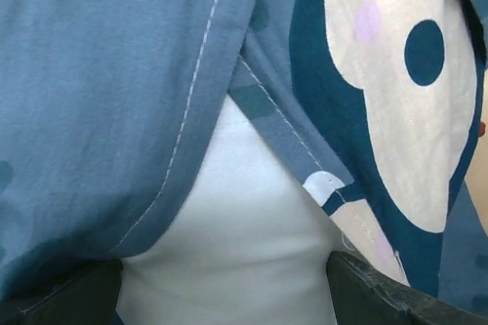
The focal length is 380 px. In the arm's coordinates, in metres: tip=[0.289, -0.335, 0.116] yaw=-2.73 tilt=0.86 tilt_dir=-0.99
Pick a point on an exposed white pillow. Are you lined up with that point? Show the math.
Exposed white pillow: pixel (236, 241)
Spot straight below the gripper: (223, 258)
Offset right in the picture ≈ 0.008 m
Offset up in the picture ≈ 0.009 m
Picture right, in the arm's axes = (cos(yaw), sin(yaw)) = (cos(-2.73), sin(-2.73)) = (-0.916, -0.400)
Picture up, in the arm's axes = (-sin(yaw), cos(yaw)) = (0.400, -0.916)
Move = offset right × picture right + offset up × picture up = 0.008 × (-0.916, -0.400) + 0.009 × (0.400, -0.916) = (-0.004, -0.011) m
Target = tip + move = (0.289, -0.335) + (-0.004, -0.011) = (0.285, -0.346) m
Length of the move = √((-0.004)² + (-0.011)²) = 0.012 m
Lined up (within 0.02 m)? 0.012 < 0.02, so yes
